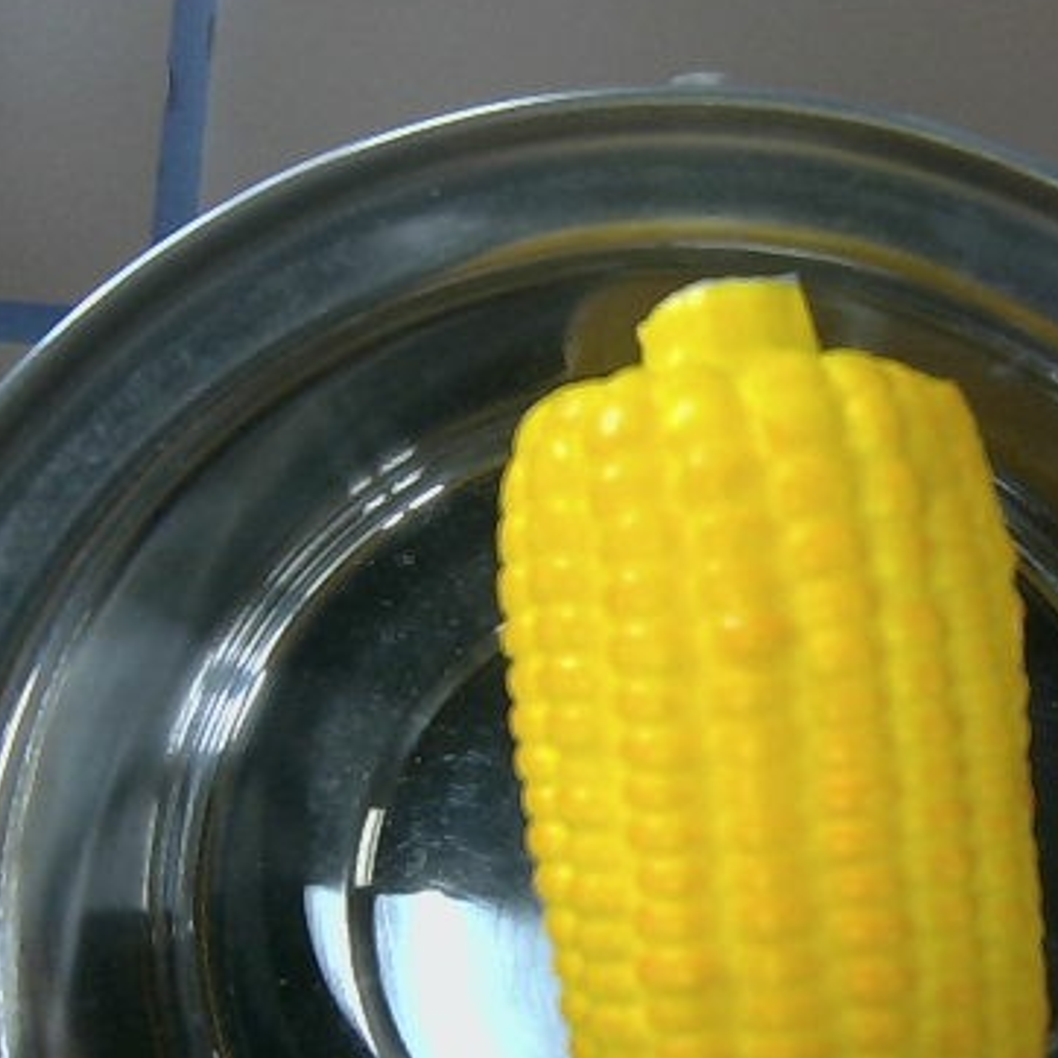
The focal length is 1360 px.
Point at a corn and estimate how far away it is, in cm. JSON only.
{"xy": [764, 606], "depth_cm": 12.9}
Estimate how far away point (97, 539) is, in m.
0.199
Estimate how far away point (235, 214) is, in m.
0.185
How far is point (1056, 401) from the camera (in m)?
0.203
